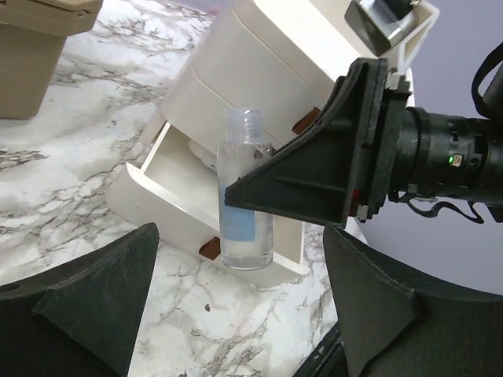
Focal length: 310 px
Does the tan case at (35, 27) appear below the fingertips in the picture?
nope
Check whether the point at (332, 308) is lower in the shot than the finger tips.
yep
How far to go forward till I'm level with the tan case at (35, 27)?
15.3 cm
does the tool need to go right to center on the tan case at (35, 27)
nope
